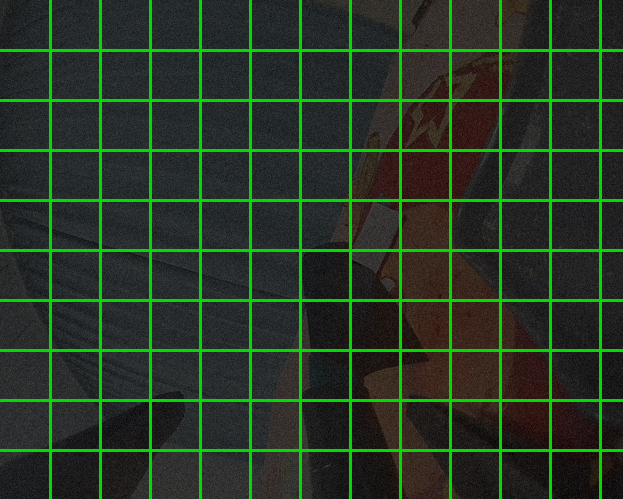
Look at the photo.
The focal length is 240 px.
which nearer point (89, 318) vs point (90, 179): Point (90, 179)
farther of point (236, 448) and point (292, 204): Point (236, 448)
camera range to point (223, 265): 1031 millimetres
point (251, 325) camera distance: 1193 millimetres
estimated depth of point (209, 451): 2224 millimetres
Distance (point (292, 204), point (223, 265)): 418 millimetres
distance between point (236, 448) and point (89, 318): 2151 millimetres
